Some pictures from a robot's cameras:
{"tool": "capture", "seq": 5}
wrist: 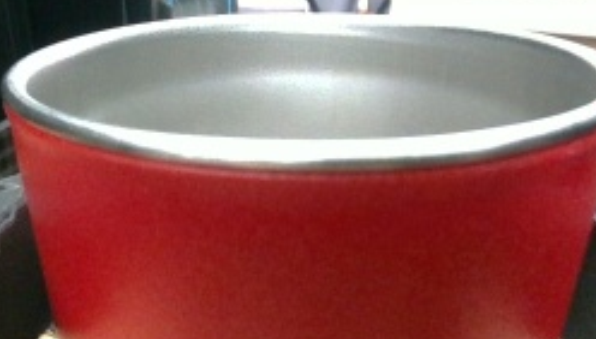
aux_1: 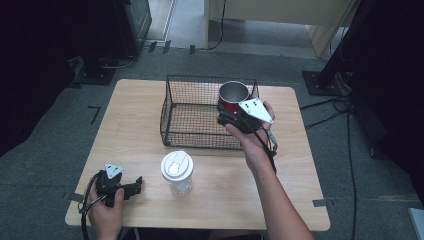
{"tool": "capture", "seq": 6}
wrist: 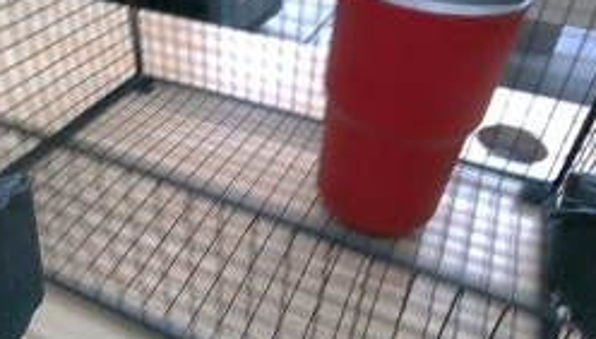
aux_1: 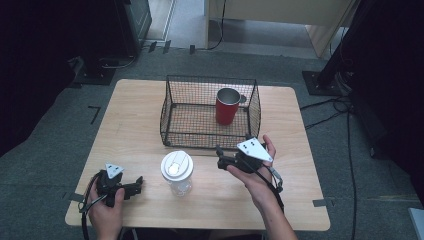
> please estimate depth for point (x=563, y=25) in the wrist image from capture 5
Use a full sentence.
Point (x=563, y=25) in the wrist image from capture 5 has a depth from the camera of 1.30m.
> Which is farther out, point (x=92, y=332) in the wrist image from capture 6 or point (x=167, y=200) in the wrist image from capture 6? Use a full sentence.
Of the two, point (x=92, y=332) in the wrist image from capture 6 and point (x=167, y=200) in the wrist image from capture 6, the farther is point (x=167, y=200) in the wrist image from capture 6.
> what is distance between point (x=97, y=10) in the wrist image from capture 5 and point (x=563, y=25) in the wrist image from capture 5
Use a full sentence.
Point (x=563, y=25) in the wrist image from capture 5 lies at a distance from point (x=97, y=10) in the wrist image from capture 5 of about 1.16m.
